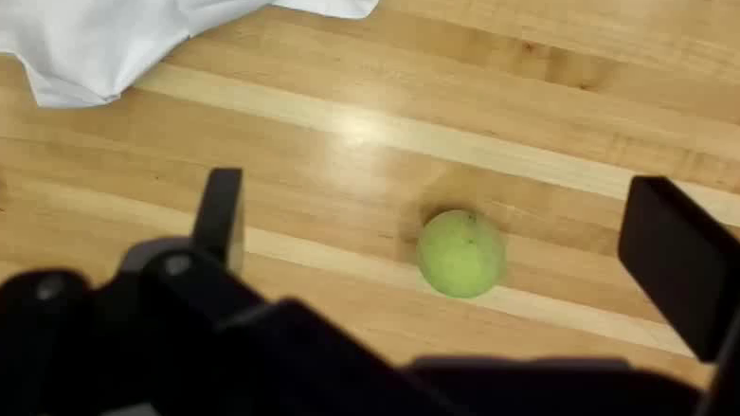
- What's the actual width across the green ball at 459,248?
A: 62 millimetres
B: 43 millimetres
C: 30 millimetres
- A: 62 millimetres
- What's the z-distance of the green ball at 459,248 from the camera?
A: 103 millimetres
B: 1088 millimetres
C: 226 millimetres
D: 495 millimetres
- D: 495 millimetres
